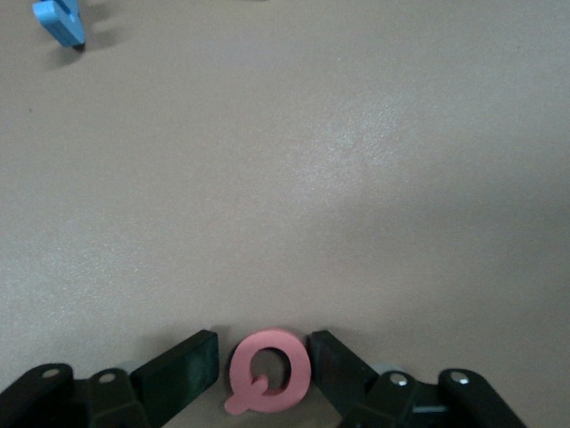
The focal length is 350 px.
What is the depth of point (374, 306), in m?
0.147
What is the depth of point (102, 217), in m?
0.147
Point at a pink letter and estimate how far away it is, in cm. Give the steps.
Position in the image: (252, 392)
Endpoints: (230, 371), (310, 371)
Apparent size = 310 - 230 = 80 px
Physical size: about 3.2 cm
Distance from the camera = focal length * physical size / apparent size = 350 * 3.2 / 80 = 14.0 cm
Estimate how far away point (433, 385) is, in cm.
10.6
